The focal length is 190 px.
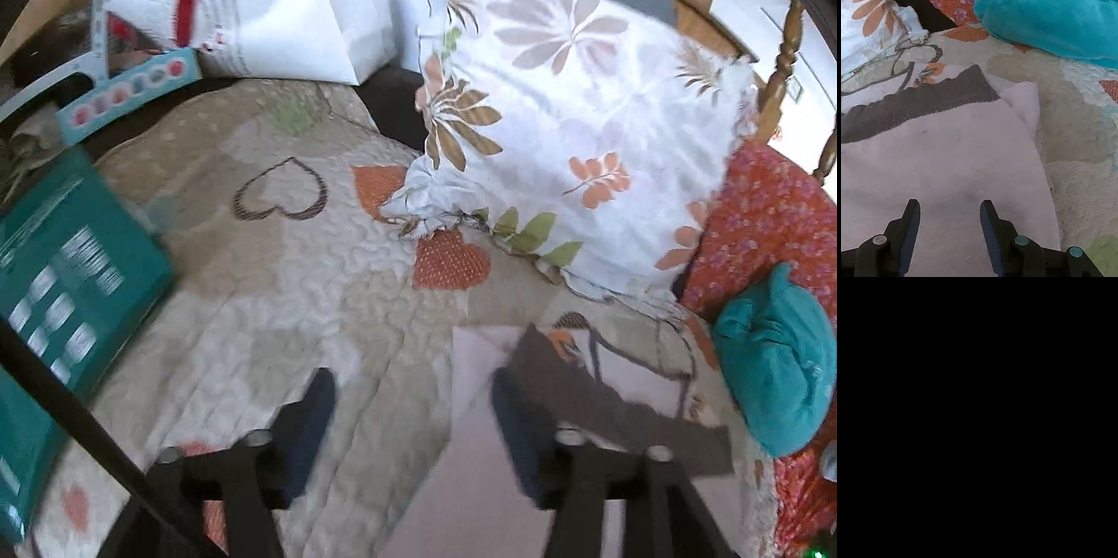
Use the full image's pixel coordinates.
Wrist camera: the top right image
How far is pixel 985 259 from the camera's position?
0.124 meters

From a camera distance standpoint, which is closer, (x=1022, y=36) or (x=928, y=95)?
(x=928, y=95)

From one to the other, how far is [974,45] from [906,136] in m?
0.215

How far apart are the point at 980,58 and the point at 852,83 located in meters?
0.260

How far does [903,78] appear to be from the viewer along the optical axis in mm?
269

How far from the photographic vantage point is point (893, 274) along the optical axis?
51mm

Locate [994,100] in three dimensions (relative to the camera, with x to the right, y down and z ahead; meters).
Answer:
(0.017, -0.038, 0.189)

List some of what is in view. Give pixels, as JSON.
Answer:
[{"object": "bundled teal fleece", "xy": [1071, 4]}, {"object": "dark grey band", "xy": [904, 107]}, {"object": "quilted bedspread", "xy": [1114, 177]}]

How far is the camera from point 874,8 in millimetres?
262

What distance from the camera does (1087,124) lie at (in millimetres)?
200

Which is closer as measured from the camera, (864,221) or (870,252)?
(870,252)

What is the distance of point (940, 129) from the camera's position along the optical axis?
175mm

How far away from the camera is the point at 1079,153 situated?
7.16 inches

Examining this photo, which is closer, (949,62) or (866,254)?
(866,254)

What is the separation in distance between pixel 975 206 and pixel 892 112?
0.488 feet

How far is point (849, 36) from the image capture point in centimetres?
27.5

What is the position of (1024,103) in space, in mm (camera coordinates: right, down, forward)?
(48, -37, 194)

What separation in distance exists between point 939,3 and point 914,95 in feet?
0.972
